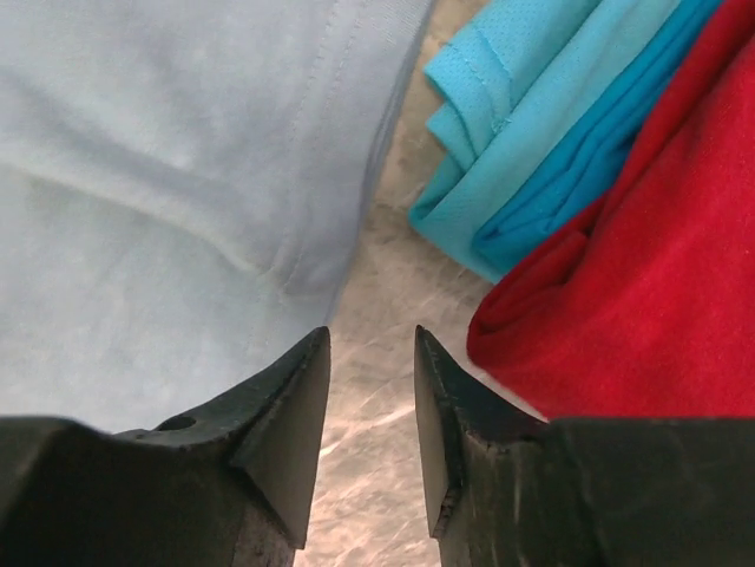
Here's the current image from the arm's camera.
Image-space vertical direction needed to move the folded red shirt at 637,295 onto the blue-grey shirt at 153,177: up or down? Up.
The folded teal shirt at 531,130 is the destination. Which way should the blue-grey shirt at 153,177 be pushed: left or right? Right.
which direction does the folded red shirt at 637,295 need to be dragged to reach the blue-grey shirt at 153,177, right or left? Left.
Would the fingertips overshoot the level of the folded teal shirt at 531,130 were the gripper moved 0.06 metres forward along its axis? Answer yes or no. Yes.
